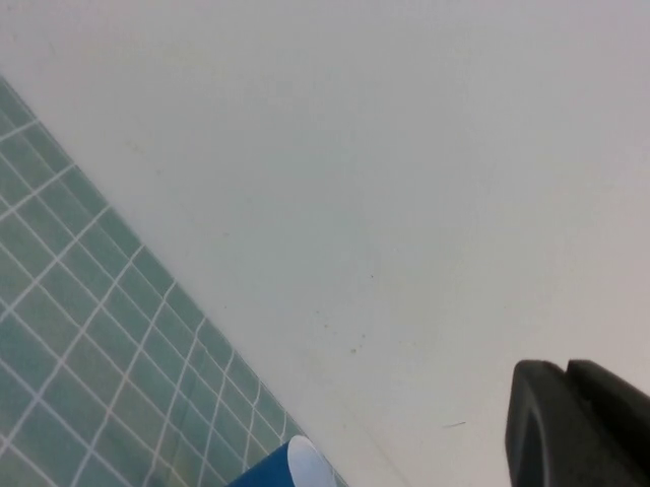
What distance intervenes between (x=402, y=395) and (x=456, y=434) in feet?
0.271

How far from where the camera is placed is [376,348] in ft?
2.187

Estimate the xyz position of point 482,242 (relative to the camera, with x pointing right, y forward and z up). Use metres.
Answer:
(0.155, 0.613, 0.007)

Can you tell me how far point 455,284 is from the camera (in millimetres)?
632

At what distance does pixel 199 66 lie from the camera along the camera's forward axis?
21.99 inches

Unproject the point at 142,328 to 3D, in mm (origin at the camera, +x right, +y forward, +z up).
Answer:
(-160, 539, -68)

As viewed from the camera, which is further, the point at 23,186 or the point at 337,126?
the point at 337,126

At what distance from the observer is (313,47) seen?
54.6 centimetres

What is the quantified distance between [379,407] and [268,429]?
131 millimetres

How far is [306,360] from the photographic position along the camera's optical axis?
2.219 ft

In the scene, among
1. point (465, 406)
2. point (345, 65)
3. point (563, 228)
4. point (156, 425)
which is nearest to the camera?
point (156, 425)

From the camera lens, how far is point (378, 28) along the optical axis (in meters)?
0.538

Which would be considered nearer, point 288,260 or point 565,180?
point 565,180

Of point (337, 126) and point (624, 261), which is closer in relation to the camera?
point (337, 126)

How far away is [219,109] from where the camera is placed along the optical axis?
1.879 feet

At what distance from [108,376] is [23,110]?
0.268 meters

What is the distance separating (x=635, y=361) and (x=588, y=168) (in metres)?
0.228

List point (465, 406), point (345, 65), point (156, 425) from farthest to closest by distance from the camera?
point (465, 406)
point (345, 65)
point (156, 425)

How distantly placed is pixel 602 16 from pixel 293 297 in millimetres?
385

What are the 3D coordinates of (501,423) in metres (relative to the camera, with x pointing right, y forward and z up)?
(0.196, 0.700, -0.196)

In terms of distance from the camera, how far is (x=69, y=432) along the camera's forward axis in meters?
0.396

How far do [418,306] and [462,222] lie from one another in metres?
0.102

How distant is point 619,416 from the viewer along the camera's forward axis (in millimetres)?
95
